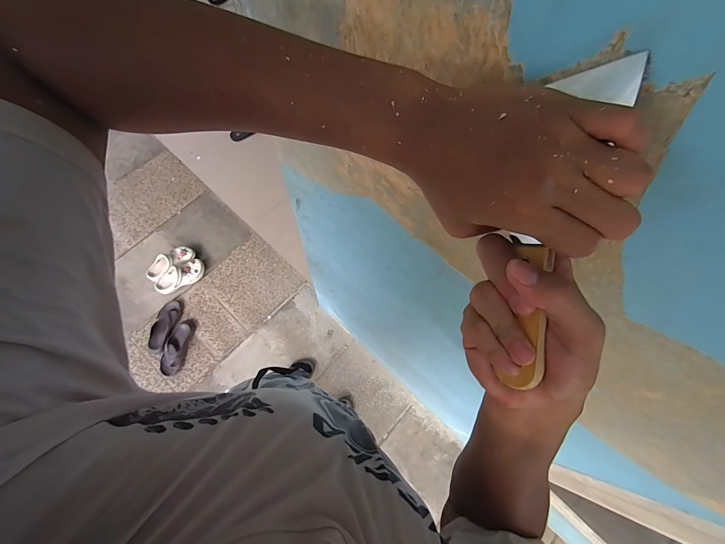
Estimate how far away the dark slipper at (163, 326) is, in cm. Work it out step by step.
Edge pixels: (177, 300), (150, 350)
Actual size across the view: about 27.9 cm
Size in the image = sqrt((177 - 150)^2 + (350 - 300)^2) = 57 px
Focal length: about 320 px
Distance from the camera = focal length * actual size / size in the image = 320 * 27.9 / 57 = 156.6 cm
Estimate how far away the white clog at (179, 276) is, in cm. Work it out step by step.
Edge pixels: (154, 286), (204, 266)
Actual size across the view: about 28.2 cm
Size in the image = sqrt((204 - 154)^2 + (286 - 266)^2) = 54 px
Distance from the camera = focal length * actual size / size in the image = 320 * 28.2 / 54 = 167.1 cm
